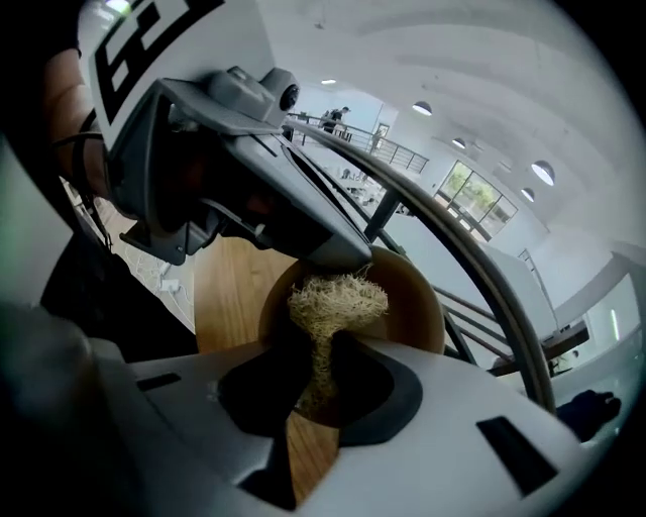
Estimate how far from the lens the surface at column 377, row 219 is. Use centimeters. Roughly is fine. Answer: Around 62 centimeters.
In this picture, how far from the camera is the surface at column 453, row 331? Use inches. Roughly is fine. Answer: 15 inches.
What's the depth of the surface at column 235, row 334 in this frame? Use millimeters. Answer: Looks like 319 millimeters.
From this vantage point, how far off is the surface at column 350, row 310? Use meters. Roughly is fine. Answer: About 0.09 meters.
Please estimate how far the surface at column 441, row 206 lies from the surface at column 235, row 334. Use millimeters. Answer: Around 682 millimeters, point to point.
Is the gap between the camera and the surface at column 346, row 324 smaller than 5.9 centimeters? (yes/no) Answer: no
